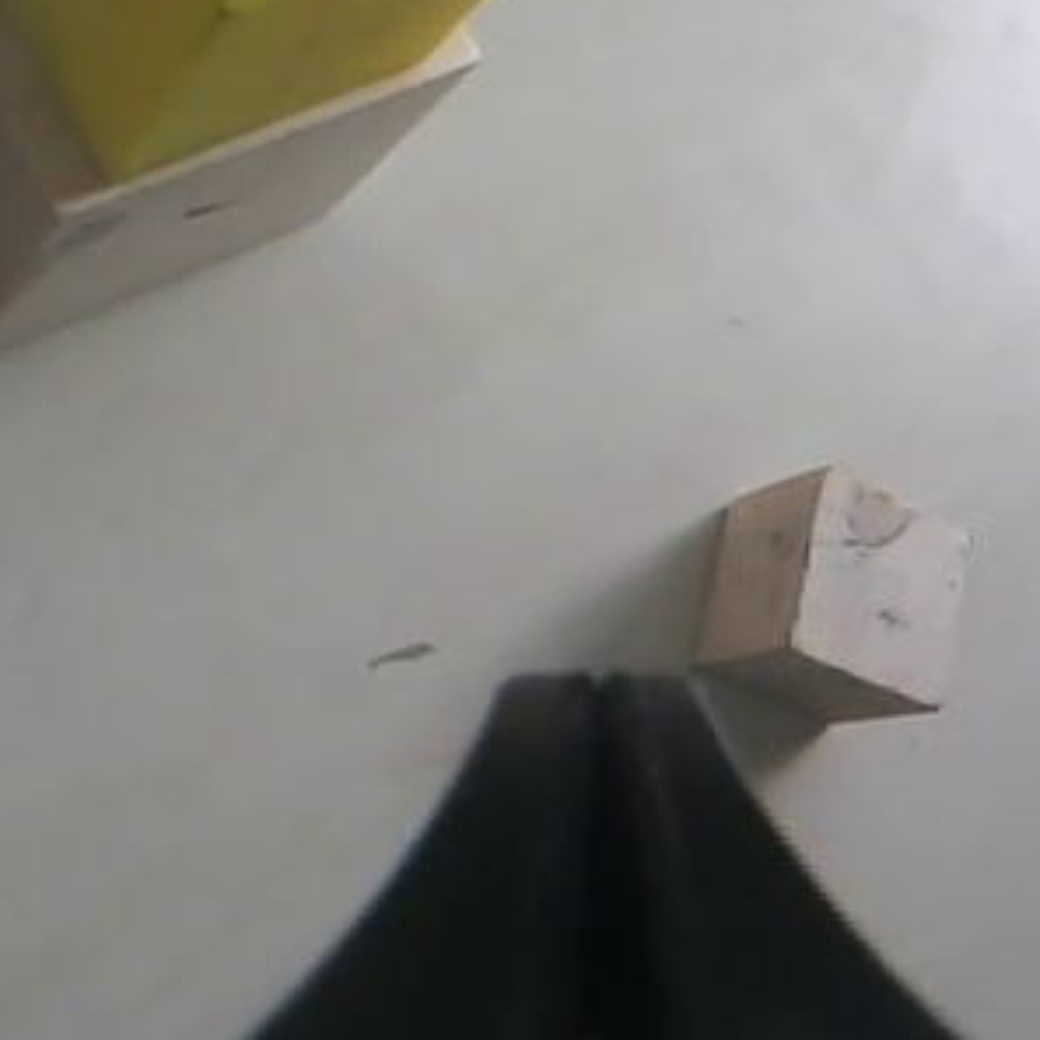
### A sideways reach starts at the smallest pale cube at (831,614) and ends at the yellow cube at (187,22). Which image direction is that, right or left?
left

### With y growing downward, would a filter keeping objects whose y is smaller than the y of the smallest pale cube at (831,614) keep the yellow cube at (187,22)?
yes

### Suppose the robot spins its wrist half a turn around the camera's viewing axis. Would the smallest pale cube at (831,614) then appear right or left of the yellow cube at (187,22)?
left

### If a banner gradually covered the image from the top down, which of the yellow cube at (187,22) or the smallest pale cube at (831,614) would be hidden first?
the yellow cube

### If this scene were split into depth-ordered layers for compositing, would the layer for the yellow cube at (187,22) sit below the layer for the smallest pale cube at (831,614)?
no

